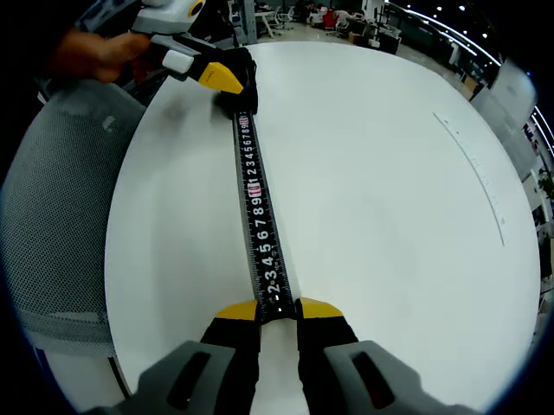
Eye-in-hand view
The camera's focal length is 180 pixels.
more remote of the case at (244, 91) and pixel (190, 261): case at (244, 91)
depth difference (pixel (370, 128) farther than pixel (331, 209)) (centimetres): 4
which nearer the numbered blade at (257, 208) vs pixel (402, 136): numbered blade at (257, 208)
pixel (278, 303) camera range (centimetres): 11
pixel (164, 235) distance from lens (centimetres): 15
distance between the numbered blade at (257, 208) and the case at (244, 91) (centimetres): 14
